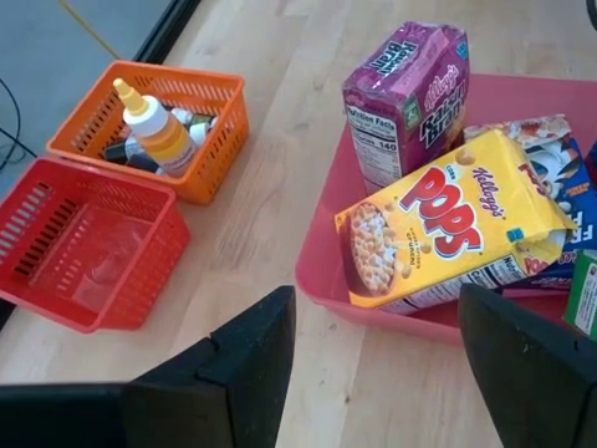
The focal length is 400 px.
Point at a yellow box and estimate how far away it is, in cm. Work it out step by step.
Location: (447, 224)
Edge pixels: (349, 293), (541, 184)
Apparent size = √((541 − 349)² + (293 − 184)²) = 221 px
True size ≈ 12.6 cm
Depth = focal length × true size / apparent size = 400 × 12.6 / 221 = 22.8 cm
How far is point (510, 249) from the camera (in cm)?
20.6
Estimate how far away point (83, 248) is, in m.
0.355
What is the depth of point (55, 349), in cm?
31.7
